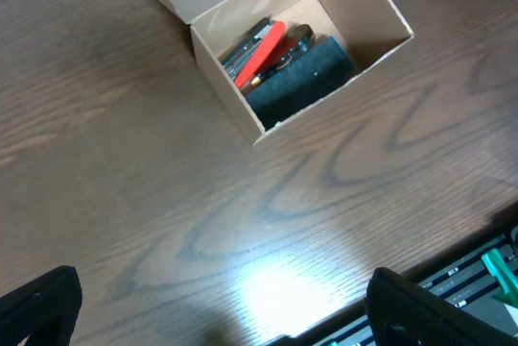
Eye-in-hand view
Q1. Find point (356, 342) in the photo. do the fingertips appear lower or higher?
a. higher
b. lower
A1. a.

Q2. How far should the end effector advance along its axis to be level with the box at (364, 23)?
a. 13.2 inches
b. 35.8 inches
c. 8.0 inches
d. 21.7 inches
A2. a.

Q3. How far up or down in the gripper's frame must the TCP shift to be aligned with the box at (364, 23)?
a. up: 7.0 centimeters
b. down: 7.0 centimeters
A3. a.

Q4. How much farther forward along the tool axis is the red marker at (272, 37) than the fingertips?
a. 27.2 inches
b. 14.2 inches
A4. b.

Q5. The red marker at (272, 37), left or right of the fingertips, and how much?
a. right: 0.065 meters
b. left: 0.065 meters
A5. a.

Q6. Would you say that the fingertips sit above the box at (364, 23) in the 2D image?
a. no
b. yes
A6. a.

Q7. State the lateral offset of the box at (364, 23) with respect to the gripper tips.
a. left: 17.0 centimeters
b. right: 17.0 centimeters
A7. b.

